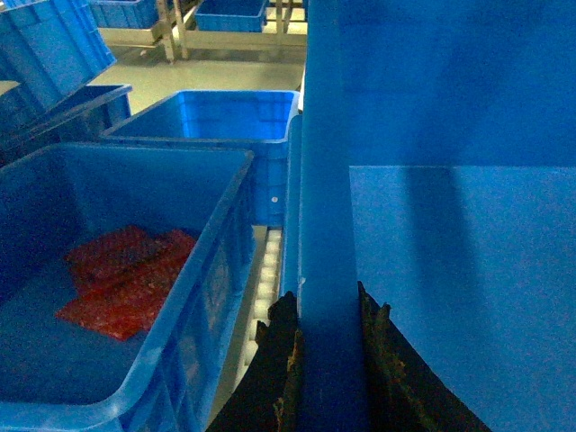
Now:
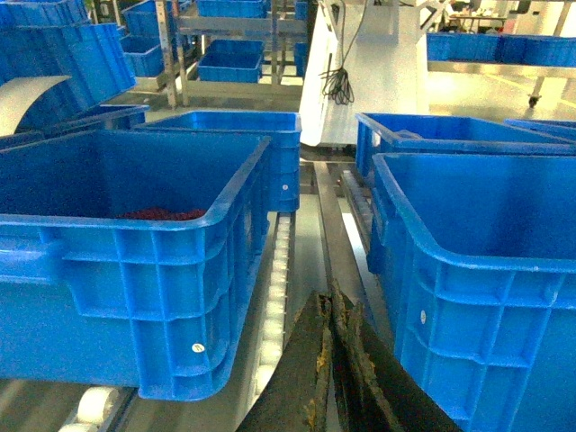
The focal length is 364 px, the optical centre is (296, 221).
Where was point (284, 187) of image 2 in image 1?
[274, 200]
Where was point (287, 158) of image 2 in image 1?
[276, 170]
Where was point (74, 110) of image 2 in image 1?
[36, 112]
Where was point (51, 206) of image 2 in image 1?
[9, 248]
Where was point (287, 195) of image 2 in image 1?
[277, 208]
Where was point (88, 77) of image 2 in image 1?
[53, 66]
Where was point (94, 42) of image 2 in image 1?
[56, 20]
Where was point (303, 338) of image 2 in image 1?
on the gripper
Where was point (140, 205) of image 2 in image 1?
[118, 223]
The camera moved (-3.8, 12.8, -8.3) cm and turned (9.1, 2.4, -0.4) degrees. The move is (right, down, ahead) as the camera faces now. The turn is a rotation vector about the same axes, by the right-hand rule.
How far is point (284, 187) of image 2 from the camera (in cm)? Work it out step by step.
Same point in image 1: (274, 200)
Lens distortion: small
Without the rotation = (274, 200) rotated by (-9.1, -2.4, 0.4) degrees = (258, 258)
Shift in y = 258 - 187 = 71 px
Pixels from centre = 258 - 221 = 37 px
Depth = (focal length · move down - pixels from centre · move ahead) / shift = (364 · 12.8 - 37 · (-8.3)) / 71 = (4659.2 - (-307.1)) / 71 = 4966.3 / 71 = 69.9 cm
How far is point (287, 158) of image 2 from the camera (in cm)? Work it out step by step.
Same point in image 1: (276, 170)
Lens distortion: small
Without the rotation = (276, 170) rotated by (-9.1, -2.4, 0.4) degrees = (261, 228)
Shift in y = 228 - 158 = 70 px
Pixels from centre = 228 - 221 = 7 px
Depth = (focal length · move down - pixels from centre · move ahead) / shift = (364 · 12.8 - 7 · (-8.3)) / 70 = (4659.2 - (-58.1)) / 70 = 4717.3 / 70 = 67.4 cm
